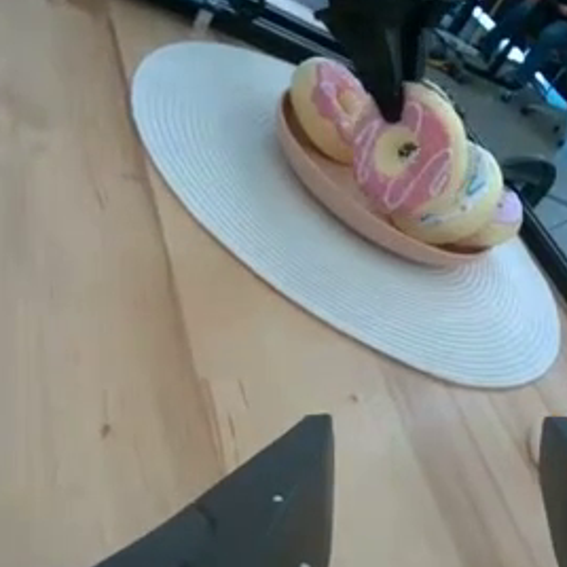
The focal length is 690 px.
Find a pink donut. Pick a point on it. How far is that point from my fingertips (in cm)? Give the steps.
Where the fingertips would meet: at (449, 448), depth ≈ 10.9 cm
Pink donut: at (413, 151), depth ≈ 46.4 cm
Ahead = object depth − fingertip depth = 46.4 − 10.9 = 35.5 cm
Right of the fingertips ≈ 1.0 cm
Down from the fingertips ≈ -13.9 cm
Straight-line distance = √(ahead² + right² + down²) = √(35.5² + 1.0² + (-13.9)²) = 38.1 cm
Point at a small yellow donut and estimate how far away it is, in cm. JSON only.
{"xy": [328, 94], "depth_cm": 49.1}
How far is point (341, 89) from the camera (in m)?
0.50
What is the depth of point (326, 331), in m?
0.38
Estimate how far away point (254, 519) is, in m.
0.07
